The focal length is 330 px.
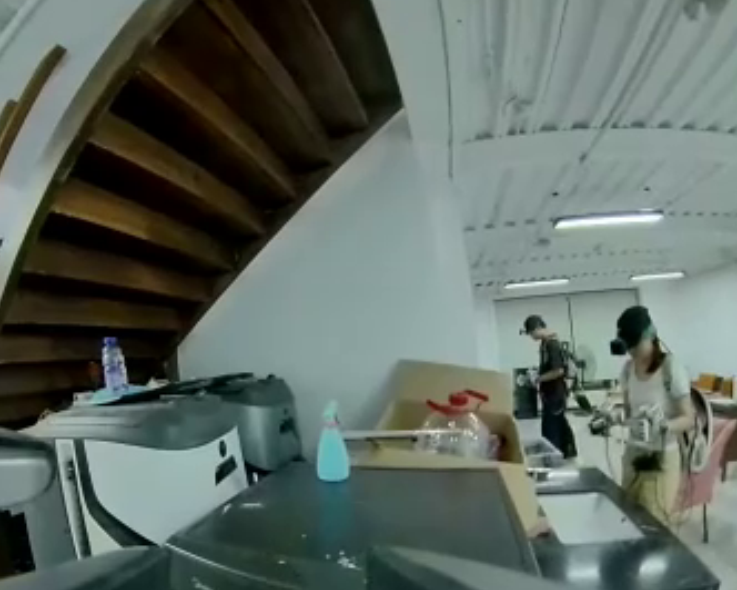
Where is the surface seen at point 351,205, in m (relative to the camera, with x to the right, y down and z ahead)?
(-0.082, -0.505, 1.955)

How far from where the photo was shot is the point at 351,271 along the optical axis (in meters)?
1.91

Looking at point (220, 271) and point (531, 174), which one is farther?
point (531, 174)

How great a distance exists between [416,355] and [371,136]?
1.24 metres

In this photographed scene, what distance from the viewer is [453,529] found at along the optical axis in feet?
1.61

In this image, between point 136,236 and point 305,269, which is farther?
point 305,269

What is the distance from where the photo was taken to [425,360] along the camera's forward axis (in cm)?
181.0

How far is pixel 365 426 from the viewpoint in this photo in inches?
70.92

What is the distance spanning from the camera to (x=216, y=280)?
1959 mm

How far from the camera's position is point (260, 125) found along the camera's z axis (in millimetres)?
1478

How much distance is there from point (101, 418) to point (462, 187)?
3341 millimetres

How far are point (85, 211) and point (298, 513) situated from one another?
1242 mm

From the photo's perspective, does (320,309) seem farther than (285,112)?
Yes

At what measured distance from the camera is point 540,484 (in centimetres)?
127.6

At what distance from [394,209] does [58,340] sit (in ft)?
6.41

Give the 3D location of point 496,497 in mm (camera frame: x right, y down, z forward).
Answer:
(280, 385, 608)

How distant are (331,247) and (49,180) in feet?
4.58

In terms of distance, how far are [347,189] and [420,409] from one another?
1246 millimetres

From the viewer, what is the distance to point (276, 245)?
6.446 ft

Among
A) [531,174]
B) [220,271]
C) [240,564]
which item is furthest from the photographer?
[531,174]

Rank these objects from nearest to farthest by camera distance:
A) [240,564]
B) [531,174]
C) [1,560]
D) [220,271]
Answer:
[240,564] < [1,560] < [220,271] < [531,174]

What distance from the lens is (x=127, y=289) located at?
1385 mm

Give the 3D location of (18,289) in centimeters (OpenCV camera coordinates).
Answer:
(-142.2, -12.5, 94.5)
